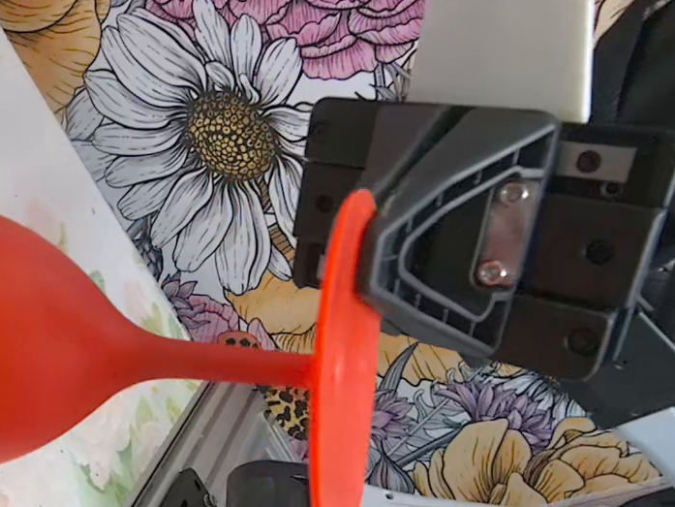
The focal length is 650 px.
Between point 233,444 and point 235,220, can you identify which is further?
point 235,220

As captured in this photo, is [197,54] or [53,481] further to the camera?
[197,54]

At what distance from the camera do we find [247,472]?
466 millimetres

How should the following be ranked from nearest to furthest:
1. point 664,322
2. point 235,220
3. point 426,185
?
1. point 426,185
2. point 664,322
3. point 235,220

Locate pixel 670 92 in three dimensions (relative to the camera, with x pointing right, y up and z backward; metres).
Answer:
(0.105, 0.049, -0.292)

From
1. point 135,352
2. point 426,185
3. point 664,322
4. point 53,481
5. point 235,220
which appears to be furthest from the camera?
point 235,220

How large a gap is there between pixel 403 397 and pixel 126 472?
361 millimetres

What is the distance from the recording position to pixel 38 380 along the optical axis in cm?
14.7

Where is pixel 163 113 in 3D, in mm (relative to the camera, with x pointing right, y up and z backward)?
(-193, 148, -733)

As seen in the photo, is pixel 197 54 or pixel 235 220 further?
pixel 235 220

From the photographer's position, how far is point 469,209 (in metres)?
0.213

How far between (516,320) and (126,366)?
12.2 cm

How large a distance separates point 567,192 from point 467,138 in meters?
0.043

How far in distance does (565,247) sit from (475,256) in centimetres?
2.8

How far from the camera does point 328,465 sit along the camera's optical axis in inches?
5.25

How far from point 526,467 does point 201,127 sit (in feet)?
1.587

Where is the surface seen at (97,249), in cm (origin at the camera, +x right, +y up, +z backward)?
(-23.4, 0.7, -62.5)

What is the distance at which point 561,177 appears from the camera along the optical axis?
0.772ft

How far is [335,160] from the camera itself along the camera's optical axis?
0.791ft

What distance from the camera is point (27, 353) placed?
0.146 m

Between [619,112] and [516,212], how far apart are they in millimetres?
98

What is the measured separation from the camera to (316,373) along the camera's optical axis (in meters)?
0.129

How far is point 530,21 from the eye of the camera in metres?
0.225
